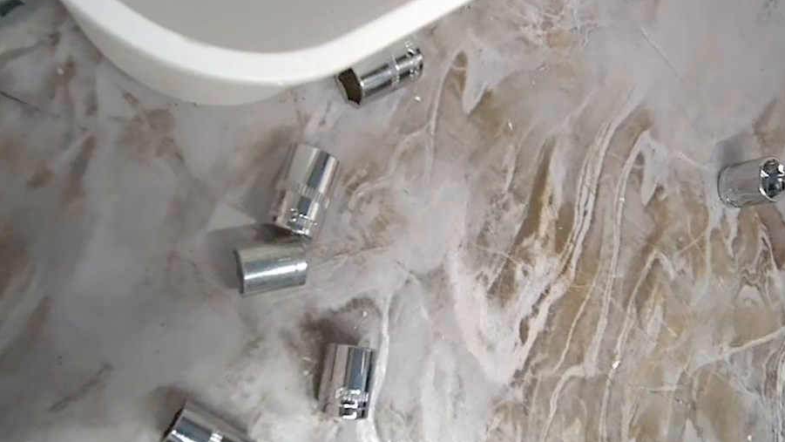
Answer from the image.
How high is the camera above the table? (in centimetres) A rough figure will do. 19 cm
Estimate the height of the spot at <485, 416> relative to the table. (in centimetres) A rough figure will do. 0 cm
